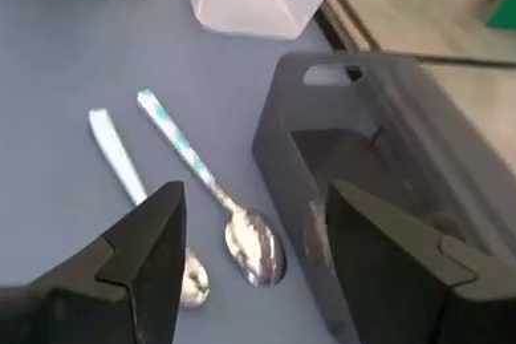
What's the distance to the spoon at (256, 249) from the camera position? Reply in plain English.
29cm, roughly.
How far left or right of the fingertips is the spoon at (256, 249)? Reply in plain English.
It comes to 2cm to the right.
